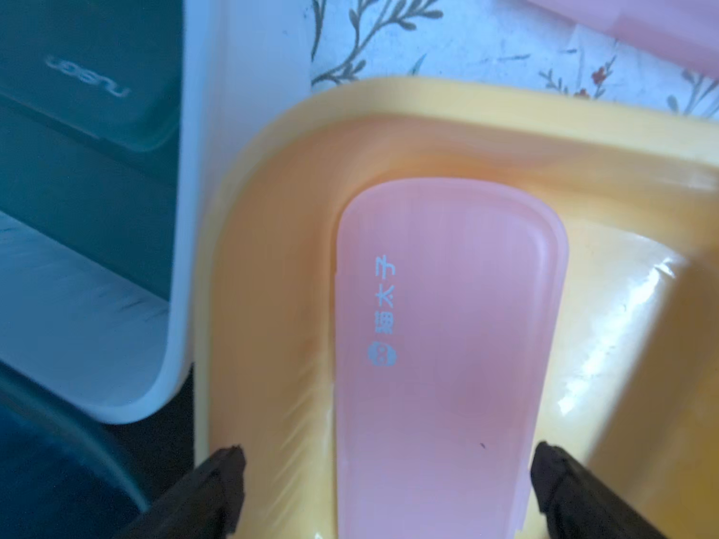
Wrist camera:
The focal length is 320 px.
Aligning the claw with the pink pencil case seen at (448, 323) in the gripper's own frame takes 0.018 m to the right and 0.025 m up.
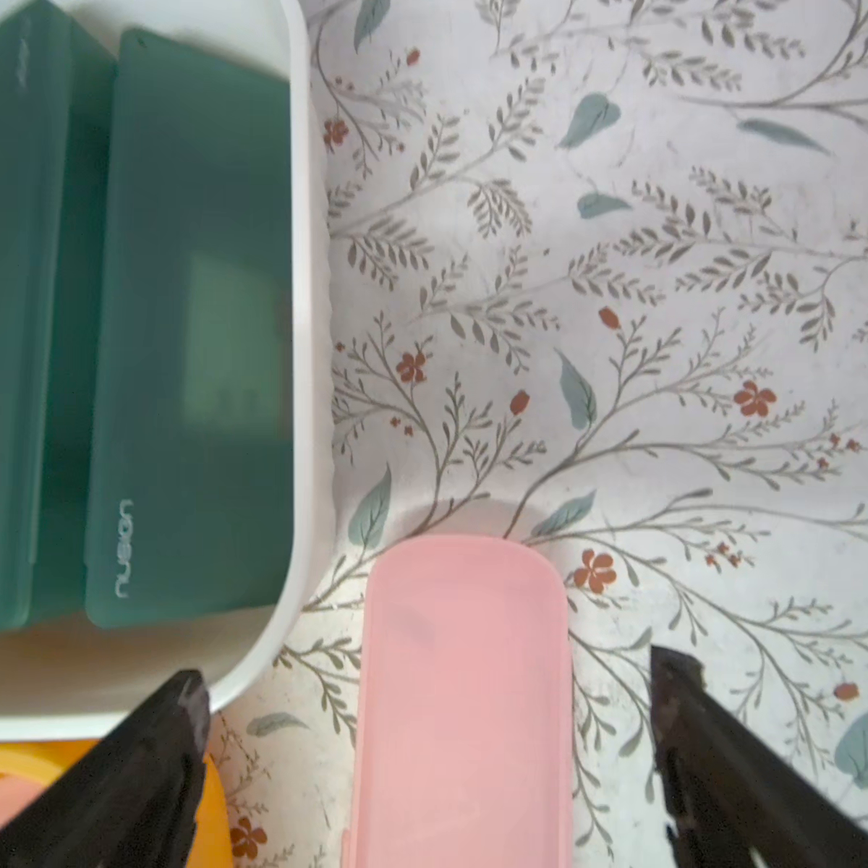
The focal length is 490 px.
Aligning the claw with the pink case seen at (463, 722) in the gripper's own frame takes 0.012 m to the right and 0.088 m down.
